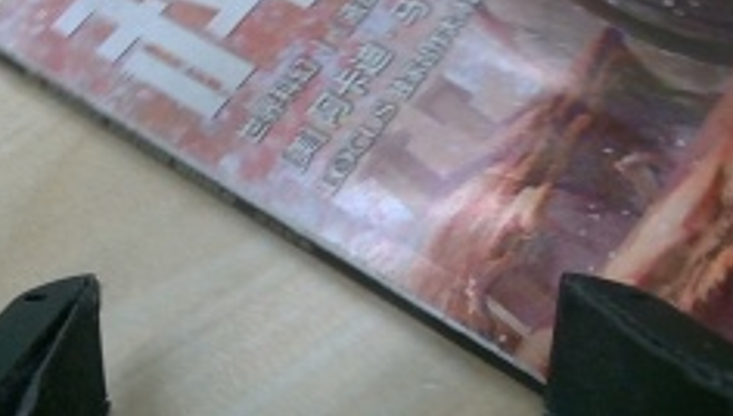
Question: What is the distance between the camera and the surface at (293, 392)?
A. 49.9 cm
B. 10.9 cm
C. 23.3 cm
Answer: B

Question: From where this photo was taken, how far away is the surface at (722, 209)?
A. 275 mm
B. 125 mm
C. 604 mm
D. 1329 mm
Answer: B

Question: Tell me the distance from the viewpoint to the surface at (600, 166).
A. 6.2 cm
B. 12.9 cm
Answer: B

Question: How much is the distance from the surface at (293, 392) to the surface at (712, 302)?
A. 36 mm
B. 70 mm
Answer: B

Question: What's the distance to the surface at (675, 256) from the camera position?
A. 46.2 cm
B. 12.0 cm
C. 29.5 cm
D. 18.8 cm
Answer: B

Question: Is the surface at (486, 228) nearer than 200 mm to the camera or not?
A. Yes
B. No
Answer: A

